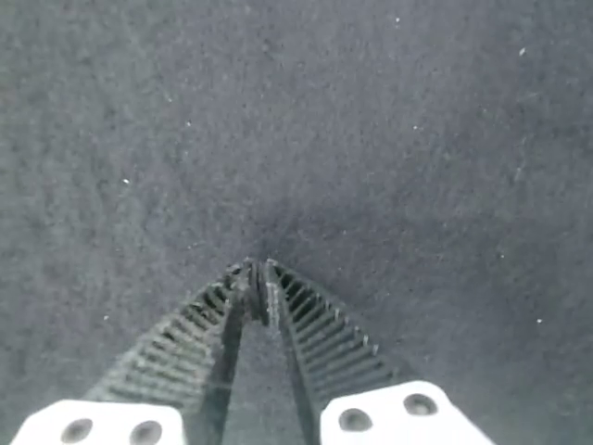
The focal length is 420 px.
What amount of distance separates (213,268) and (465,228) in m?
0.09

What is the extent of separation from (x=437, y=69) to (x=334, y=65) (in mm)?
34

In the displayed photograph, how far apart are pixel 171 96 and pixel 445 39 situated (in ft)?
0.30

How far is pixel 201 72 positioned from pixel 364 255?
80mm

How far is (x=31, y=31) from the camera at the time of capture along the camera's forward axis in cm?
13.7

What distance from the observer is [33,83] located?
0.460 feet

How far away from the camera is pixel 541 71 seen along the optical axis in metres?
0.14

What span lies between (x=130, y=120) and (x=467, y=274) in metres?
0.13

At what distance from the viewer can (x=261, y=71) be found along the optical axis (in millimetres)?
134

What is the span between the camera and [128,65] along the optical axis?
139mm

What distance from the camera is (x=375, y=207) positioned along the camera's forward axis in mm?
135

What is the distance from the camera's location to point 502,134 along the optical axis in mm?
141

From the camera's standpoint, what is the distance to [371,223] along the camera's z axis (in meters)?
0.14

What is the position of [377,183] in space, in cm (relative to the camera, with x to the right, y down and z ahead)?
(2.7, -1.1, 13.3)

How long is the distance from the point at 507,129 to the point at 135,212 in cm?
13.0

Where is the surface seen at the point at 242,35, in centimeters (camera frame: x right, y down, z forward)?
(-1.6, -5.8, 13.6)

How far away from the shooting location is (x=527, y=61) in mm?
136

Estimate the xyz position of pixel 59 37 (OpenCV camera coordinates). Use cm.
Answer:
(-7.5, -5.8, 13.7)
